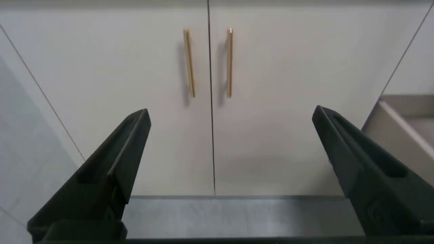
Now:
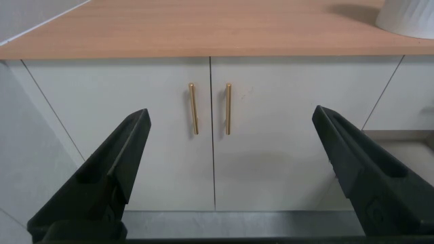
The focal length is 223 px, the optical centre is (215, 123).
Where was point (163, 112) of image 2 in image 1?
[155, 71]
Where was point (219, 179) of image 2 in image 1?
[219, 156]
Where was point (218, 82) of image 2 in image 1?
[217, 31]
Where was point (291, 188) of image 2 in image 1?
[297, 168]
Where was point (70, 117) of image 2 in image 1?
[50, 78]
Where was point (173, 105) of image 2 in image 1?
[167, 61]
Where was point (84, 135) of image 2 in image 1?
[68, 101]
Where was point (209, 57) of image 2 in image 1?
out of view
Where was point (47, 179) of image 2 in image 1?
[25, 150]
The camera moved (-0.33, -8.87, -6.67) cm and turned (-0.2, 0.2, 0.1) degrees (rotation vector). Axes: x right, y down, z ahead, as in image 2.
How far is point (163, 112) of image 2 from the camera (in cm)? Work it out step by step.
In image 1: (155, 71)
Lens distortion: small
Without the rotation = (155, 71) rotated by (0.2, -0.2, -0.1) degrees = (154, 70)
Parallax in y = 70 - 112 = -42 px
Pixels from centre = 70 - 123 = -53 px
Depth = (focal length · move down - pixels from centre · move ahead) / parallax = (223 · (-8.87) - (-53) · (-6.67)) / (-42) = (-1978.01 - 353.51) / (-42) = -2331.52 / (-42) = 55.5 cm
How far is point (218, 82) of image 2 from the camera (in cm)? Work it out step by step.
In image 1: (217, 31)
Lens distortion: small
Without the rotation = (217, 31) rotated by (0.2, -0.2, -0.1) degrees = (216, 30)
Parallax in y = 30 - 82 = -52 px
Pixels from centre = 30 - 123 = -93 px
Depth = (focal length · move down - pixels from centre · move ahead) / parallax = (223 · (-8.87) - (-93) · (-6.67)) / (-52) = (-1978.01 - 620.31) / (-52) = -2598.32 / (-52) = 50.0 cm
